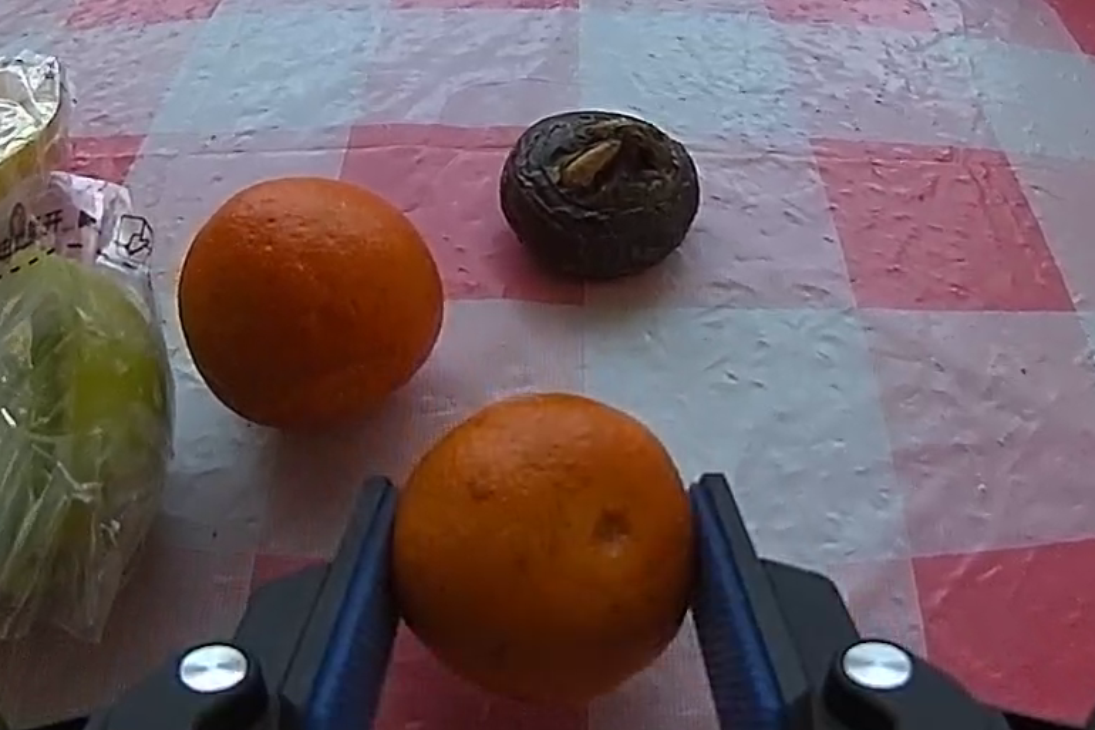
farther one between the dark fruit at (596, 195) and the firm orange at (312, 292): The dark fruit
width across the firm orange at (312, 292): 4.3 centimeters
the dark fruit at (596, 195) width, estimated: 4.0 centimeters
